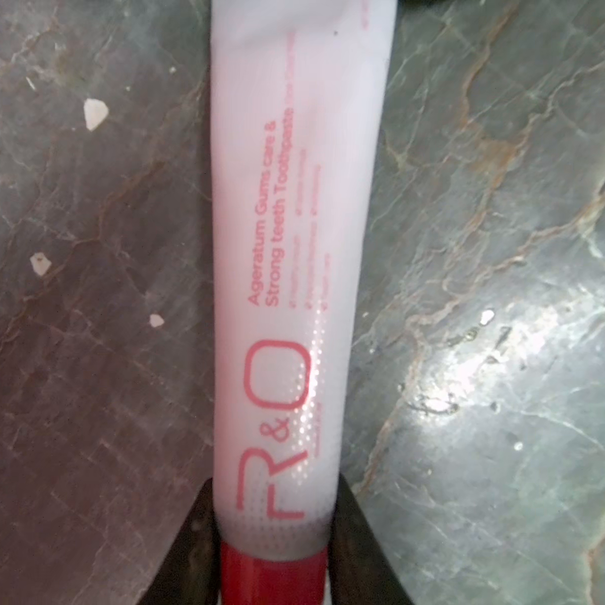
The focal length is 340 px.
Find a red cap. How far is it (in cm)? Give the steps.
Pixel: (258, 583)
Edge pixels: (221, 573), (325, 573)
Size in the image = 325 - 221 = 104 px
Actual size: about 2.3 cm
Depth = focal length * actual size / size in the image = 340 * 2.3 / 104 = 7.5 cm
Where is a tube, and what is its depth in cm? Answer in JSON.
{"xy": [298, 76], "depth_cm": 8.1}
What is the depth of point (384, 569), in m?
0.064
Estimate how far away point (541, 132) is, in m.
0.088
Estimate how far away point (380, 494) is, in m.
0.100
